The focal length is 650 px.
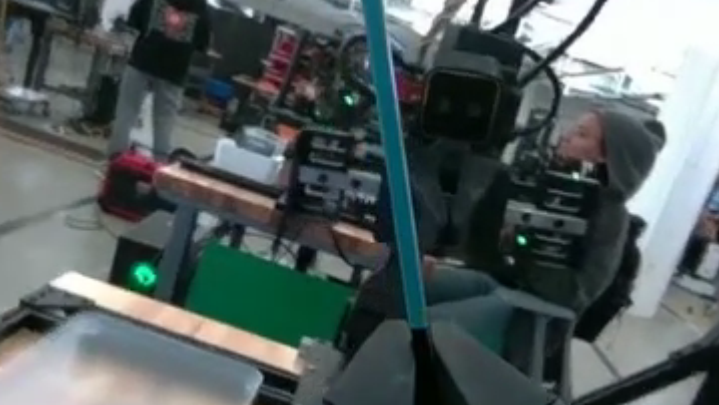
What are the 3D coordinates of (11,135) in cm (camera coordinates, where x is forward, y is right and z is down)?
(490.0, -263.1, -50.1)

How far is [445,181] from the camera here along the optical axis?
0.38 metres

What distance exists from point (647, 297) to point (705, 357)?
14.765 feet

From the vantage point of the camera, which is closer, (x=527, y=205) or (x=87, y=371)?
(x=527, y=205)

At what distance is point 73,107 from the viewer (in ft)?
17.19

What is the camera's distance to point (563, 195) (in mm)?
395

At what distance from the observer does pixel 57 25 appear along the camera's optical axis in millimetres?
5126

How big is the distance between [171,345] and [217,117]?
4.53m

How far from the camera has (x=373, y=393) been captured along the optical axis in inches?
2.97

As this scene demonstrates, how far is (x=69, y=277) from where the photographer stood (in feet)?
2.72

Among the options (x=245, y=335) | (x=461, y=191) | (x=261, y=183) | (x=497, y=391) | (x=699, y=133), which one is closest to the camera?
(x=497, y=391)

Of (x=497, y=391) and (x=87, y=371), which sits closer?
(x=497, y=391)

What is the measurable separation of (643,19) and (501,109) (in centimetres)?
503.9

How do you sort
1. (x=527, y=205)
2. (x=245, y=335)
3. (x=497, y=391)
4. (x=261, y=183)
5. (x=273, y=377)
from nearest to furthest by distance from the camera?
(x=497, y=391) → (x=527, y=205) → (x=273, y=377) → (x=245, y=335) → (x=261, y=183)

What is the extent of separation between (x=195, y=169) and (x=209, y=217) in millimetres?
142

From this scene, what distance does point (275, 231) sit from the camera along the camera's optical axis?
5.597ft

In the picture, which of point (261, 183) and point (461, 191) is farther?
point (261, 183)

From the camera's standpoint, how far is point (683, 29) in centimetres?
474.9

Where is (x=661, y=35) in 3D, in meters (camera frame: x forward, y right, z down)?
(4.818, 2.221, -1.222)

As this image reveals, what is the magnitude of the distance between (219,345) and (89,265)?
2.53 meters

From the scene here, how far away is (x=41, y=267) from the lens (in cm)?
286.8

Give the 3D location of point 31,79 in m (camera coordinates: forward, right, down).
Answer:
(5.134, -2.585, -0.963)

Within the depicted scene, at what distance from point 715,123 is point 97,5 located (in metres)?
4.68
